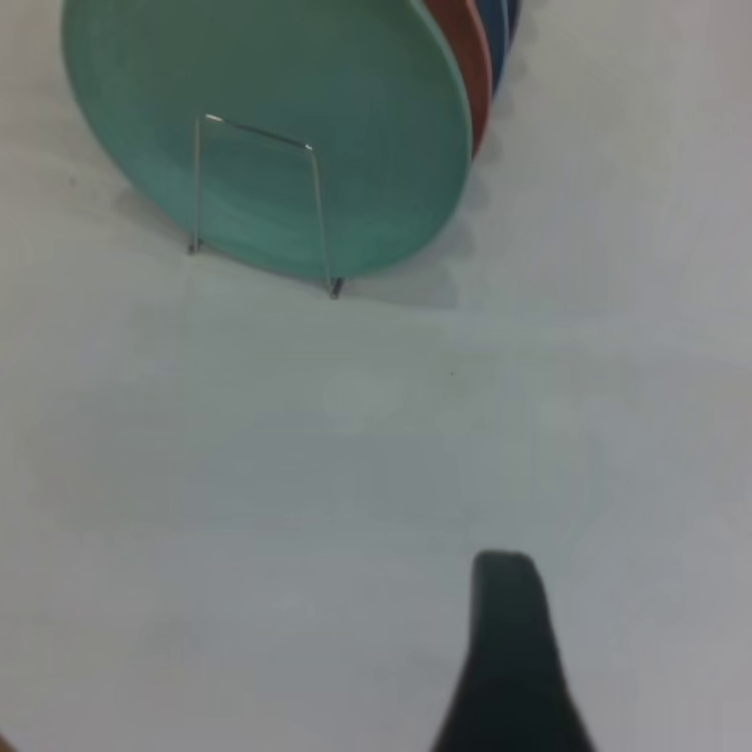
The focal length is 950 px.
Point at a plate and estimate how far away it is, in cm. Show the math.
Position in the image: (276, 127)
Edges: (104, 148), (478, 148)
Apparent size = 478 - 104 = 374 px
Physical size ≈ 19.7 cm
Distance from the camera = focal length × physical size / apparent size = 950 × 19.7 / 374 = 50.0 cm
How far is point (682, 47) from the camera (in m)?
0.641
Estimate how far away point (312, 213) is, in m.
0.519
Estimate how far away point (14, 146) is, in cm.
56.6
